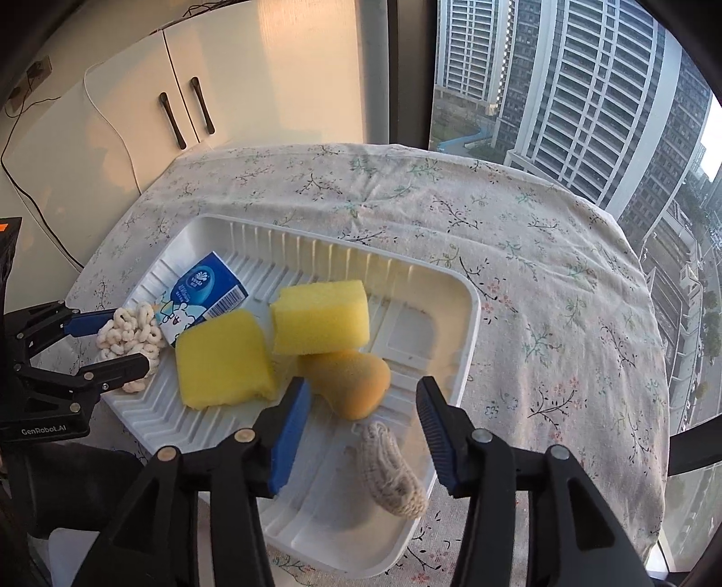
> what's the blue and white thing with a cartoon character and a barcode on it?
it's a small printed box or packet.
> How far does the camera sit from the orange sponge at [348, 384]?
14.0 cm.
> Please give distance of the spot at [545, 361] from the orange sponge at [348, 384].
15.0 cm.
> What's the camera's distance to the spot at [545, 361]?
17.4 cm.
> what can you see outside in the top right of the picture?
those are tall high-rise buildings.
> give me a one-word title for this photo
sorting
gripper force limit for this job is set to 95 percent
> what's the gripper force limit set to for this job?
the gripper force limit is 95 percent.
